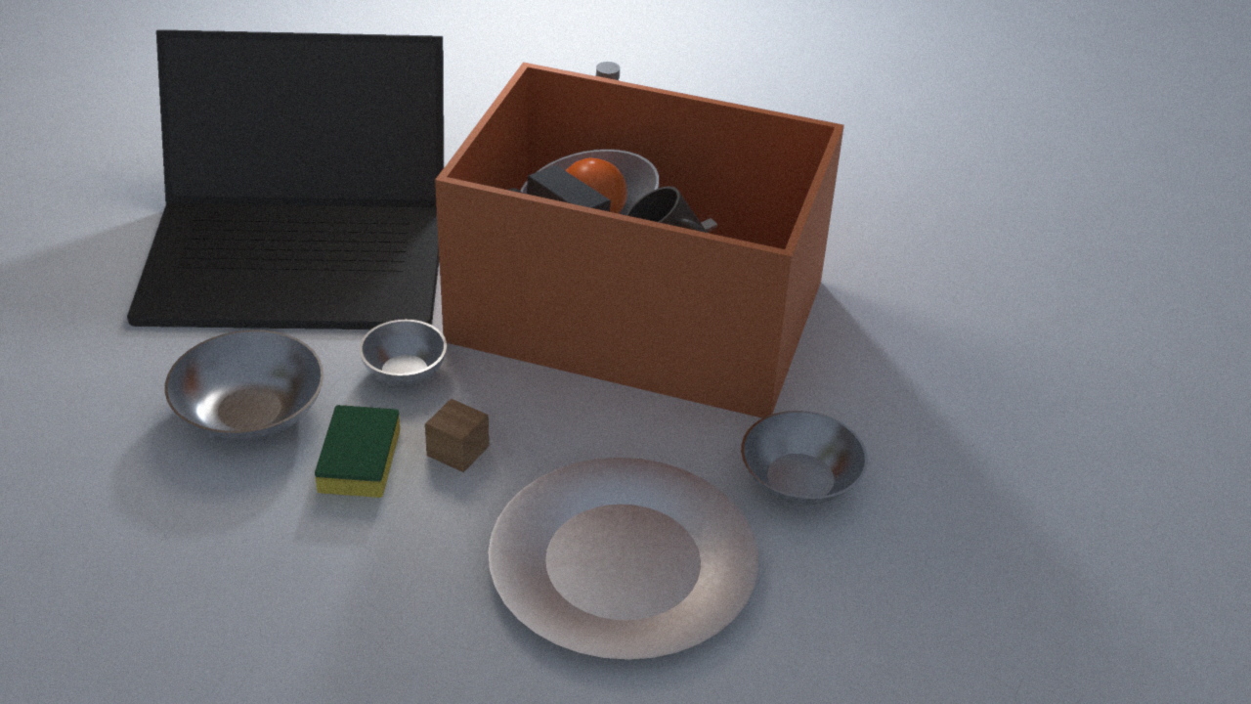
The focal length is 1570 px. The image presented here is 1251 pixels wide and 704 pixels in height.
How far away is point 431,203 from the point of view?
194.7 cm

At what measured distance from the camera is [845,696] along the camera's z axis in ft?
4.637

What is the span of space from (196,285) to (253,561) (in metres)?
0.435

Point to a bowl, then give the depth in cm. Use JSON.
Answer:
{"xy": [403, 352], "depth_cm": 174.5}

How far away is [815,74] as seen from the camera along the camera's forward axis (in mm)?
2256

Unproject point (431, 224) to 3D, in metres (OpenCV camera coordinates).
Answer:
(-0.238, -0.156, 1.922)

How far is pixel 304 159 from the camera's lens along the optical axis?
1.927 m

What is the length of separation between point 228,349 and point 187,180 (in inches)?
12.87

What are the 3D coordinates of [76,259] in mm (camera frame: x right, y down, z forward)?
(-652, -110, 1862)

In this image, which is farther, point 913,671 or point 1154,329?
point 1154,329

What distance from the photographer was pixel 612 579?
1.505 m

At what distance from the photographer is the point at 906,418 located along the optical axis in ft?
5.580

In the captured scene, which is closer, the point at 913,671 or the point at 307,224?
the point at 913,671

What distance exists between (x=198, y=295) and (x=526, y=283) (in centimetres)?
40.2

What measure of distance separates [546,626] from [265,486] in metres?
0.346

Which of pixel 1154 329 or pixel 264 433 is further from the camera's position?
pixel 1154 329

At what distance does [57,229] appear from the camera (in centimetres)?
190.6

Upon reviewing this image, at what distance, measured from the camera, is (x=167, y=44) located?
6.179 ft
